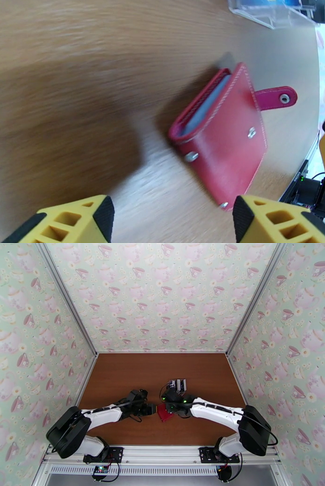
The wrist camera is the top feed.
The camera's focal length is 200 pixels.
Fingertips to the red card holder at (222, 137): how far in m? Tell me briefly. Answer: About 0.053 m.
